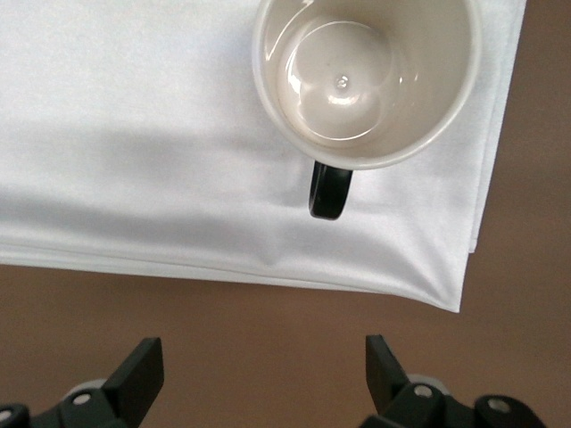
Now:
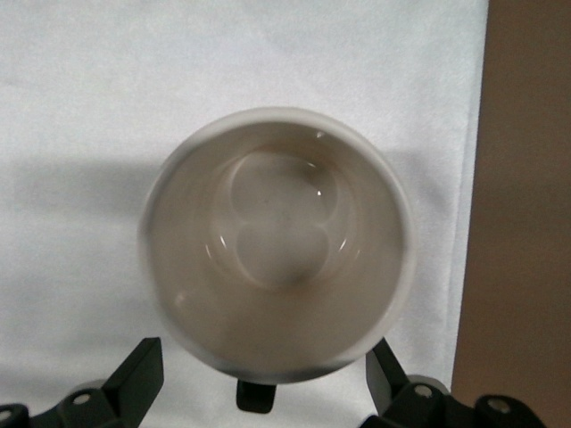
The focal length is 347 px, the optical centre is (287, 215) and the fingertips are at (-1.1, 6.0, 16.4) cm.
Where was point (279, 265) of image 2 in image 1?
[336, 124]
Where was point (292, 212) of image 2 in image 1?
[350, 75]
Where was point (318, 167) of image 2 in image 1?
[376, 31]
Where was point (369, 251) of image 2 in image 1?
[425, 96]
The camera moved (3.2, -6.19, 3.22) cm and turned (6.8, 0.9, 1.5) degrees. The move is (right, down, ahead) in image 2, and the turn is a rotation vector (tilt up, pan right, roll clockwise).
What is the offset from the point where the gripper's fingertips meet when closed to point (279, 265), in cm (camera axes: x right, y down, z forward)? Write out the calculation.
Same point in image 1: (336, 124)
Lens distortion: small
Without the rotation = (336, 124) rotated by (-6.8, -0.9, -1.5) degrees = (328, 166)
Parallax in y = 166 - 265 = -99 px
Pixels from centre = 166 - 215 = -49 px
Depth = (focal length · move down - pixels from centre · move ahead) / parallax = (347 · (-6.19) - (-49) · 3.22) / (-99) = (-2147.93 - (-157.78)) / (-99) = -1990.15 / (-99) = 20.1 cm
Right of the camera = (x - centre x) · depth / focal length = (279 - 287) · 20.1 / 347 = -0.5 cm
Down from the camera = (y - centre y) · depth / focal length = (265 - 215) · 20.1 / 347 = 2.9 cm
From the fingertips = (right, down, depth) - fingertips = (-0.5, 2.9, 20.1) - (-1.1, 6.0, 16.4) = (0.6, -3.1, 3.7) cm
Between the fingers? no
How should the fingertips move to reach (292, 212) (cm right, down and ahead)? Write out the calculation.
Same point in image 1: (350, 75)
Lens distortion: small
Without the rotation = (350, 75) rotated by (-6.8, -0.9, -1.5) degrees = (339, 120)
Parallax in y = 120 - 212 = -92 px
Pixels from centre = 120 - 215 = -95 px
Depth = (focal length · move down - pixels from centre · move ahead) / parallax = (347 · (-6.19) - (-95) · 3.22) / (-92) = (-2147.93 - (-305.9)) / (-92) = -1842.03 / (-92) = 20.0 cm
Right of the camera = (x - centre x) · depth / focal length = (292 - 287) · 20.0 / 347 = 0.3 cm
Down from the camera = (y - centre y) · depth / focal length = (212 - 215) · 20.0 / 347 = -0.2 cm
From the fingertips = (right, down, depth) - fingertips = (0.3, -0.2, 20.0) - (-1.1, 6.0, 16.4) = (1.4, -6.2, 3.6) cm
Between the fingers? no
